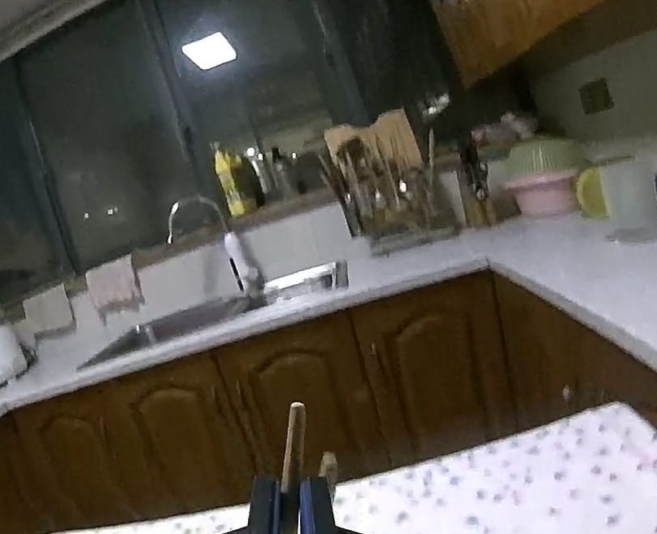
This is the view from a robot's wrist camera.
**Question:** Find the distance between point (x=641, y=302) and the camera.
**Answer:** 59.4 centimeters.

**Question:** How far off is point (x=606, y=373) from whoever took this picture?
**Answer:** 62.6 centimeters.

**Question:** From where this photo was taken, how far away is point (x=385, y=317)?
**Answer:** 119.5 centimeters.

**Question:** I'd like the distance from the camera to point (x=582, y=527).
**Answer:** 32.2 centimeters.

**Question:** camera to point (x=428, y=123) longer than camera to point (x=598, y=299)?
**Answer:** Yep.

